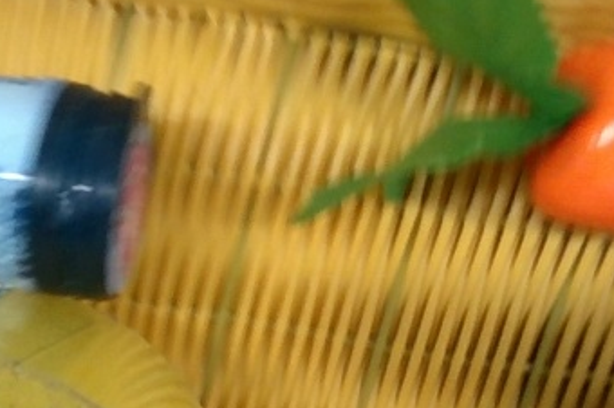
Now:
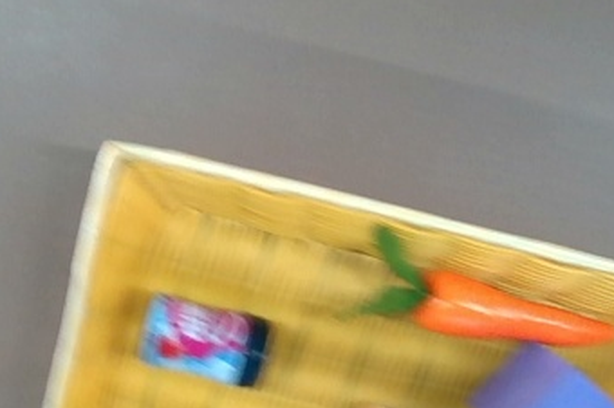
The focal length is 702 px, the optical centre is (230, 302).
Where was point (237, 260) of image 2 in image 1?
hidden
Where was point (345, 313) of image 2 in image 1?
[333, 199]
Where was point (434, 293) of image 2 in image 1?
[590, 109]
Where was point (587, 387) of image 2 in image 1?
out of view
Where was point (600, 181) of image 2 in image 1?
out of view
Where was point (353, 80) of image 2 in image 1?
out of view
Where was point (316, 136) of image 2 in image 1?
out of view
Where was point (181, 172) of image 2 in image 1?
out of view
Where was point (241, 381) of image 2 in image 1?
hidden
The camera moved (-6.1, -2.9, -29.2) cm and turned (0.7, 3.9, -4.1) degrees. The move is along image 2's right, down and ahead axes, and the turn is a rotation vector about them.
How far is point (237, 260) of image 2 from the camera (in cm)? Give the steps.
Same point in image 1: hidden, so can't triangulate
Estimated depth ≈ 46.9 cm
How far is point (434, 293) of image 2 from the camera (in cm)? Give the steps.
Same point in image 1: (590, 109)
Lens distortion: small
With the camera's turn undone = (590, 109) rotated by (-0.7, -3.9, 4.1) degrees = (543, 148)
Shift in y = 148 − 293 = -145 px
Pixels from centre = 148 − 302 = -154 px
Depth = (focal length × move down − pixels from centre × move ahead) ÷ shift = (702 × (-2.9) − (-154) × (-29.2)) ÷ (-145) = (-2035.8 − 4496.8) ÷ (-145) = -6532.6 ÷ (-145) = 45.1 cm
